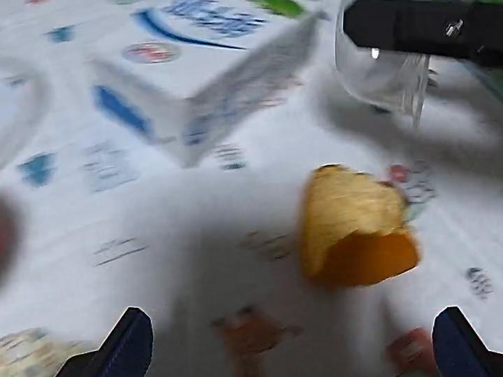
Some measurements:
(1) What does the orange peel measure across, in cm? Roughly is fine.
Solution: 4 centimeters
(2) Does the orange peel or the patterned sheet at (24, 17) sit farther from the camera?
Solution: the patterned sheet
